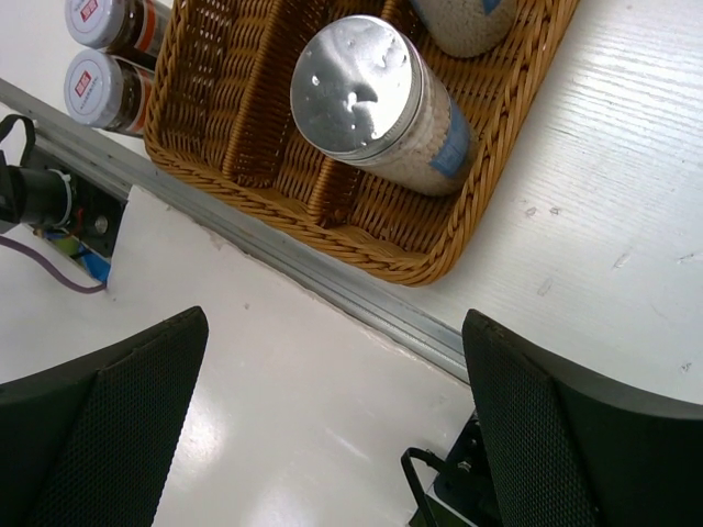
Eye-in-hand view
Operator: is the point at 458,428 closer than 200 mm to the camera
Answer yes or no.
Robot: no
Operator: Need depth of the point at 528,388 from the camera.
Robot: 93 mm
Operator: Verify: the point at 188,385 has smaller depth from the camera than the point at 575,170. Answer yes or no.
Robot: yes
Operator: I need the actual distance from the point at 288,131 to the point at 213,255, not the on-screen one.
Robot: 140 mm
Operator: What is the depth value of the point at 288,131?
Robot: 364 mm
